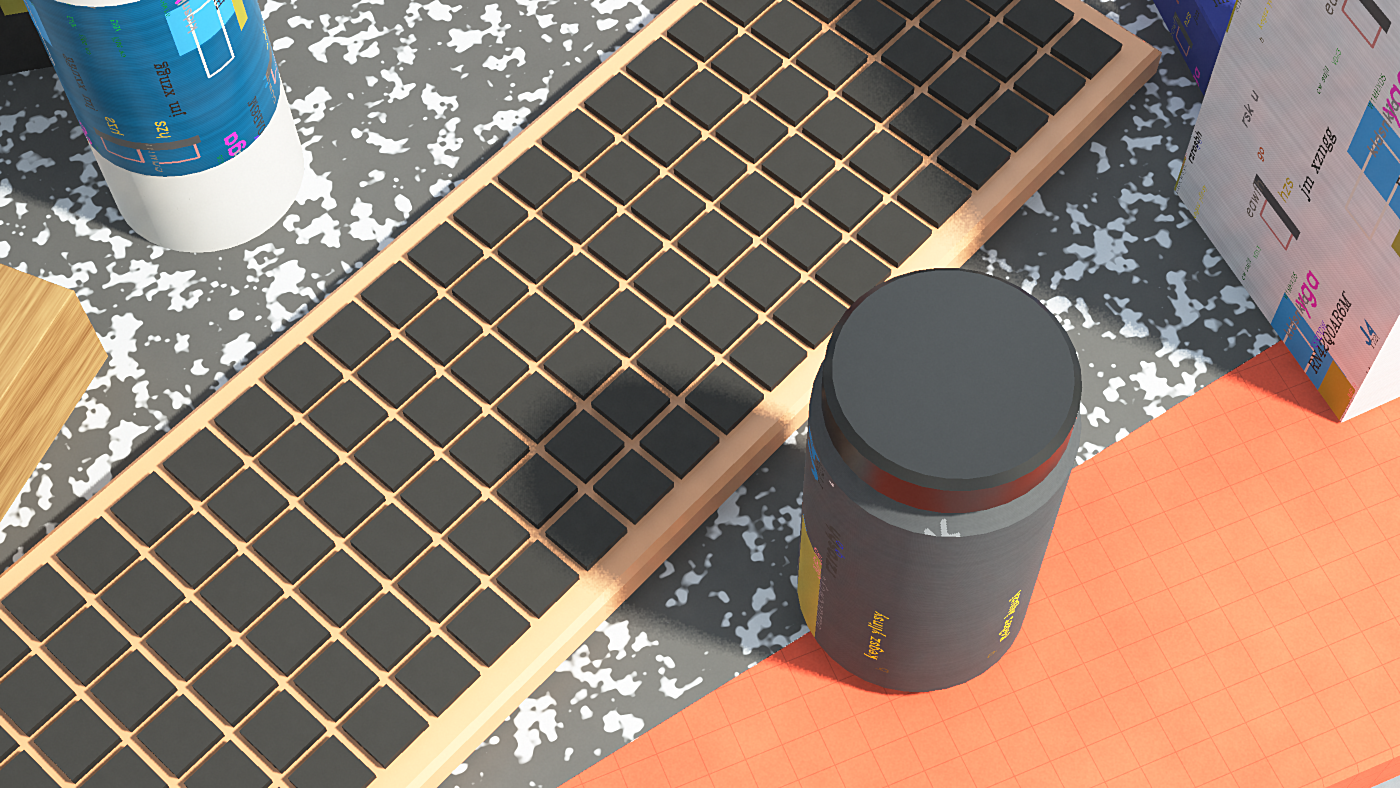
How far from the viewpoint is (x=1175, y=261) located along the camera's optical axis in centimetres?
62.2

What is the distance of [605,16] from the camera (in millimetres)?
672

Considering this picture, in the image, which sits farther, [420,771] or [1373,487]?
[1373,487]

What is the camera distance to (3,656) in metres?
0.544

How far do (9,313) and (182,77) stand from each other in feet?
0.277

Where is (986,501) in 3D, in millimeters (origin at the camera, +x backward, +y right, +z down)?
(-455, 64, 24)

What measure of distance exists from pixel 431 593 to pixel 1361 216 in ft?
0.881

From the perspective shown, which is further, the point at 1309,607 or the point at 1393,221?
the point at 1309,607

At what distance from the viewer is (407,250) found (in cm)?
61.0

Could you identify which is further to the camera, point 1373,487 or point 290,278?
point 290,278

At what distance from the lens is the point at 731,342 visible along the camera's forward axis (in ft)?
1.940

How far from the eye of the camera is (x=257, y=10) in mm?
580

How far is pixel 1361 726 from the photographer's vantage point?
548mm

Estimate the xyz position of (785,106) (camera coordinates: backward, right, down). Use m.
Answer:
(-0.632, 0.027, -0.089)

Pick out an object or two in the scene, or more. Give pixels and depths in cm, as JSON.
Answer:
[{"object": "jar", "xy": [934, 475], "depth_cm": 44.9}]

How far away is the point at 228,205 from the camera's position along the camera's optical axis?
24.07 inches

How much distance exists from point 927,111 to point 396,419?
0.190 meters

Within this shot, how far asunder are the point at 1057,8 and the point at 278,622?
310 millimetres
